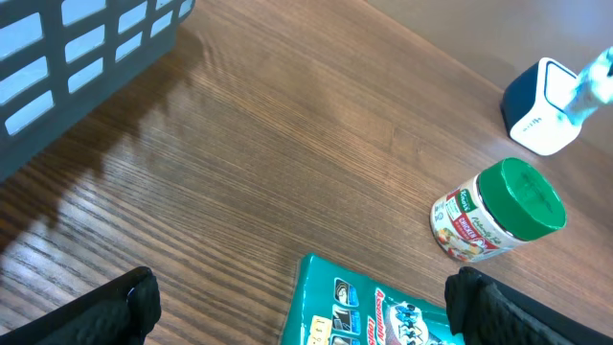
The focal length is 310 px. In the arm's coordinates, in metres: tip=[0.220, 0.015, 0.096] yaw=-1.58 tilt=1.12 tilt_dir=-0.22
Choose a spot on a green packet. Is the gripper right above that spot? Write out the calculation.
Green packet: pixel (350, 310)
Spot straight below the gripper: (227, 333)
Error right in the image ≈ 0.071 m
Error up in the image ≈ 0.015 m
Image right, in the arm's axes = (cos(yaw), sin(yaw)) = (cos(-1.58), sin(-1.58)) = (-0.009, -1.000)
Image up, in the arm's axes = (-sin(yaw), cos(yaw)) = (1.000, -0.009)
Move = error right × image right + error up × image up = 0.071 × (-0.009, -1.000) + 0.015 × (1.000, -0.009) = (0.014, -0.071) m
Goal = tip + move = (0.220, 0.015) + (0.014, -0.071) = (0.234, -0.056) m
Distance to move = √(0.014² + (-0.071)²) = 0.072 m
Lined up (within 0.02 m)? 0.072 ≥ 0.02, so no
